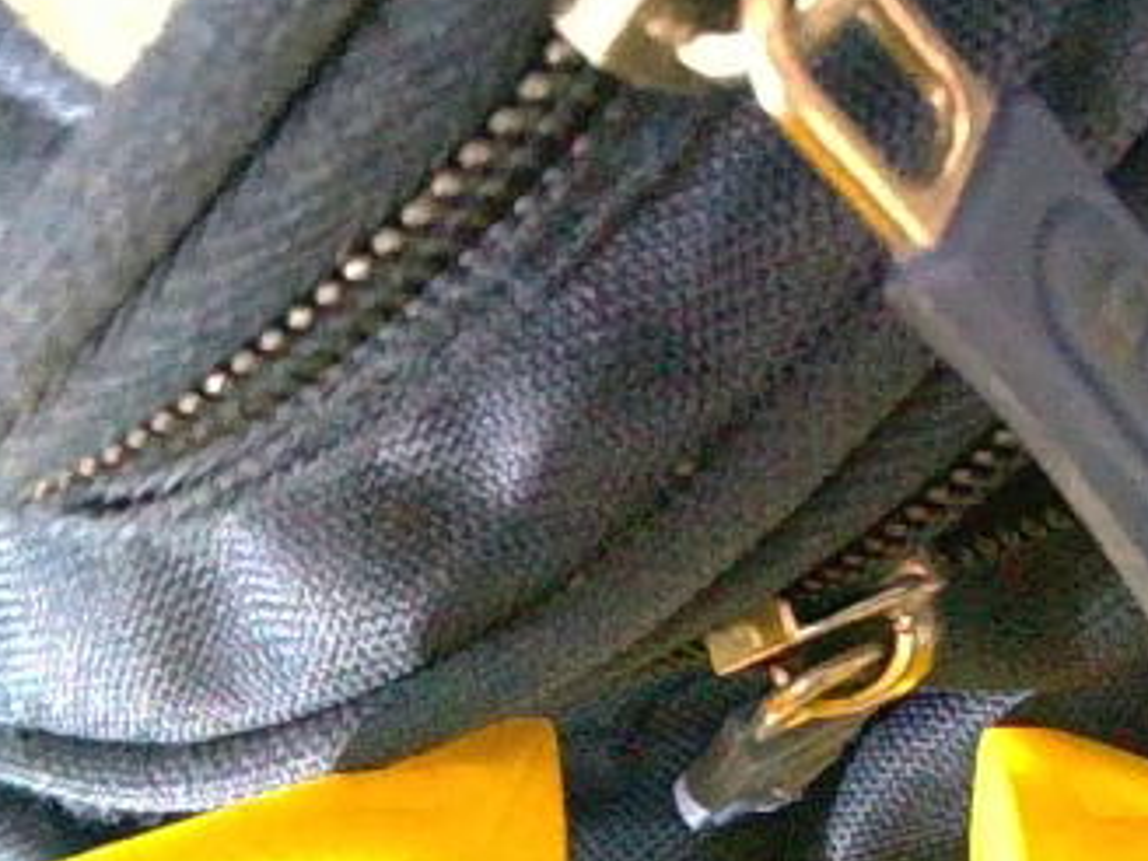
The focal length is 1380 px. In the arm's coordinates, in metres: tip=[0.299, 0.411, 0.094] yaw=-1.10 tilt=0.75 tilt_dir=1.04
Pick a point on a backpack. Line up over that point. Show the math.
Backpack: pixel (187, 68)
Going straight down, the gripper lands at: (819, 778)
Gap right in the image: about -0.002 m
Gap up in the image: about 0.037 m
Image right, in the arm's axes = (cos(yaw), sin(yaw)) = (cos(-1.10), sin(-1.10)) = (0.454, -0.891)
Image up, in the arm's axes = (-sin(yaw), cos(yaw)) = (0.891, 0.454)
Move = gap right * image right + gap up * image up = -0.002 * (0.454, -0.891) + 0.037 * (0.891, 0.454) = (0.032, 0.019) m
New position = tip + move = (0.299, 0.411) + (0.032, 0.019) = (0.331, 0.430) m
Distance to move = sqrt(0.032^2 + 0.019^2) = 0.037 m
Lined up before moving (within 0.02 m)? 0.037 >= 0.02, so no
